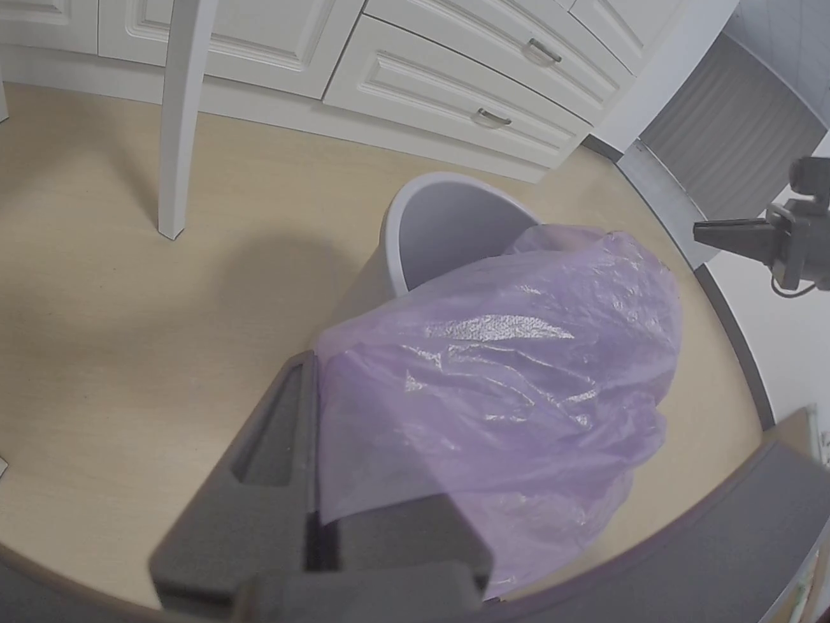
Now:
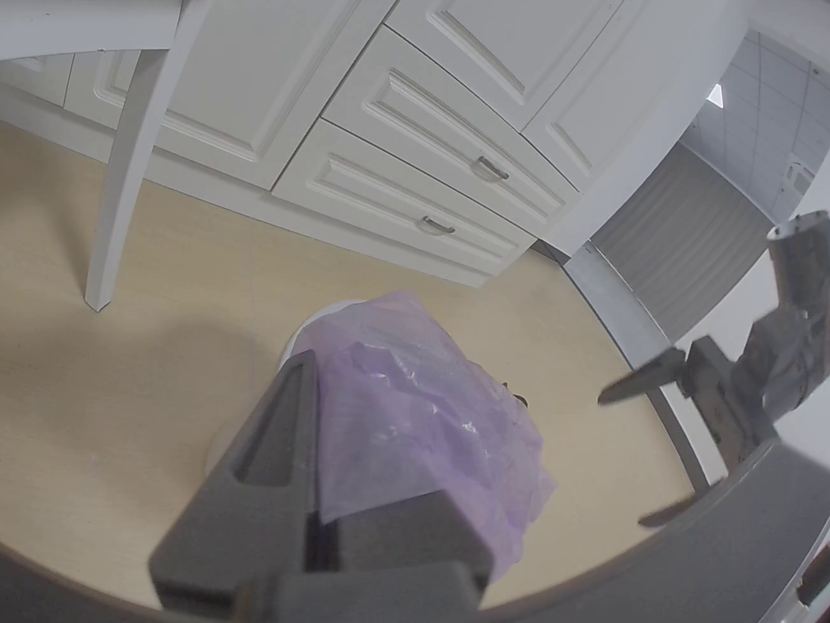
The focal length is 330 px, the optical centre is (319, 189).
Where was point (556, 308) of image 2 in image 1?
[614, 204]
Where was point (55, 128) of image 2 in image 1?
[93, 78]
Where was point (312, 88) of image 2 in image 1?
out of view
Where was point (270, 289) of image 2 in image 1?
[337, 196]
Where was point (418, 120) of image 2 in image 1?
[463, 5]
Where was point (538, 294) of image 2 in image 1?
[595, 190]
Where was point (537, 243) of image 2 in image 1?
[589, 138]
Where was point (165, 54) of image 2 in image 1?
out of view
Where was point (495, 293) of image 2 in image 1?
[554, 188]
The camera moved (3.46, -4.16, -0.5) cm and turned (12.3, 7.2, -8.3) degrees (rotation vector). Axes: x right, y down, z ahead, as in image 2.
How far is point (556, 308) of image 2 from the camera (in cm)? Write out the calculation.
In image 1: (614, 204)
Lens distortion: too large to triangulate
Depth ≈ 134.4 cm
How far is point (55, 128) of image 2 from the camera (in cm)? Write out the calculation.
In image 1: (93, 78)
Lens distortion: too large to triangulate
Depth ≈ 48.7 cm
